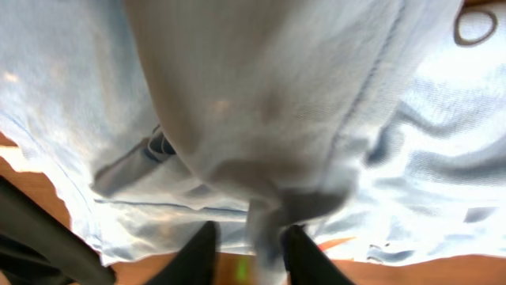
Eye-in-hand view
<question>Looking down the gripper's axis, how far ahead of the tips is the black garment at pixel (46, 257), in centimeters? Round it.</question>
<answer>Approx. 14 cm</answer>
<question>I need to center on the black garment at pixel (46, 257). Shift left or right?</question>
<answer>Left</answer>
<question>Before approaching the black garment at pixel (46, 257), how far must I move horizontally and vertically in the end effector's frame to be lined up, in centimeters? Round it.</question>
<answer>Left: 25 cm and down: 19 cm</answer>
